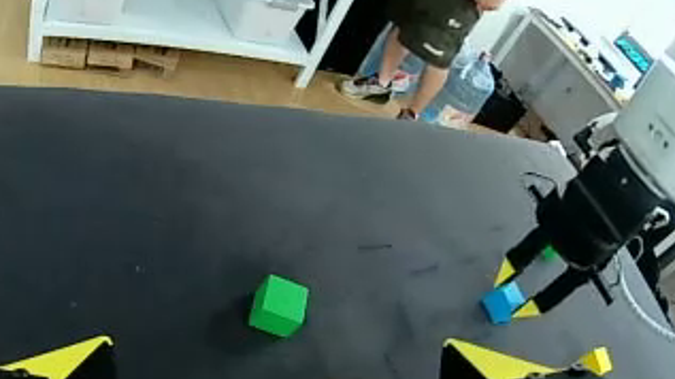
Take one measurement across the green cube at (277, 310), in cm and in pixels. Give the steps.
Physical size ≈ 3.9 cm
Endpoints: (270, 333), (288, 281)
Size in pixels = sqrt((288 - 270)^2 + (333 - 281)^2) = 55 px
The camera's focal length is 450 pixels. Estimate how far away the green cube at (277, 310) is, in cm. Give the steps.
Distance from the camera = focal length * physical size / size in pixels = 450 * 3.9 / 55 = 31.9 cm
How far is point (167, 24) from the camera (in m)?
1.521
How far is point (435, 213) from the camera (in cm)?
47.9
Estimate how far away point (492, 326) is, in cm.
39.7
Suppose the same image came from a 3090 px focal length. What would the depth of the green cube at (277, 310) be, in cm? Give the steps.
Distance from the camera = focal length * physical size / size in pixels = 3090 * 3.9 / 55 = 219.1 cm
